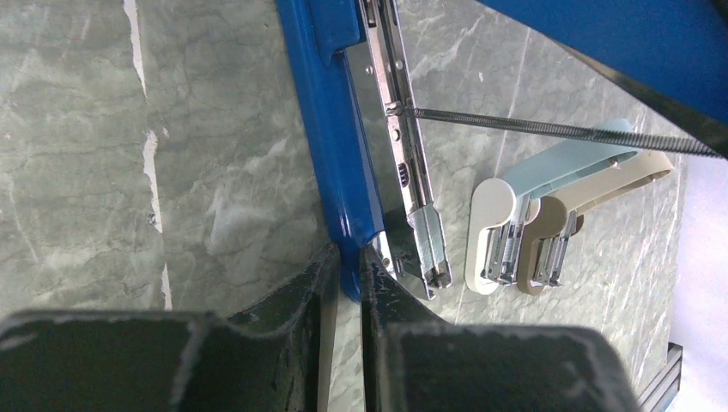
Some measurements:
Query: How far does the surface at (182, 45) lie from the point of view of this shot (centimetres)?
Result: Maybe 11.2 centimetres.
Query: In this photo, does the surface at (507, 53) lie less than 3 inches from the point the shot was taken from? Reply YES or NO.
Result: NO.
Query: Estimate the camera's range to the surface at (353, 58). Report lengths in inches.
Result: It's about 4.9 inches away.
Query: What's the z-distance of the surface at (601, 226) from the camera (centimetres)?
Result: I'd estimate 32.1 centimetres.
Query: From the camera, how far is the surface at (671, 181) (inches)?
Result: Approximately 17.1 inches.
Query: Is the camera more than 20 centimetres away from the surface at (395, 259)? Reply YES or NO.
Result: NO.
